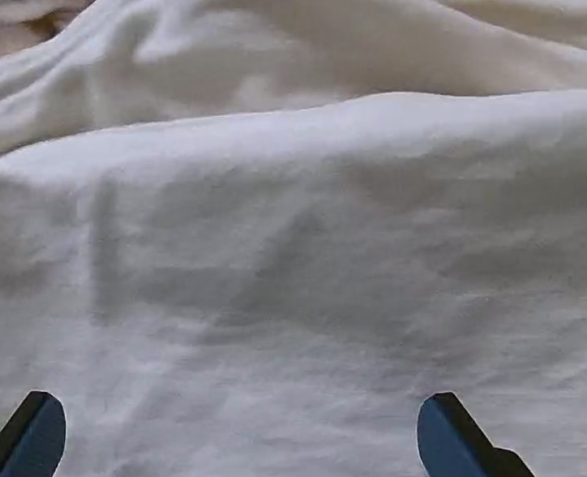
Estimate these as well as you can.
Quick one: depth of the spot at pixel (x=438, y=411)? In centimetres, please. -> Approx. 9.8 centimetres
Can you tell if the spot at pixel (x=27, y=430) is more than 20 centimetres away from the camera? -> No
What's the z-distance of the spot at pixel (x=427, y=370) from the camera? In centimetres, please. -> Approx. 11.2 centimetres
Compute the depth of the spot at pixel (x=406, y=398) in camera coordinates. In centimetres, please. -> Approx. 11.2 centimetres
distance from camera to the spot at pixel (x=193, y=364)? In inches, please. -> Approx. 4.7 inches
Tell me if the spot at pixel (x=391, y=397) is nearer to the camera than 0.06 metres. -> No
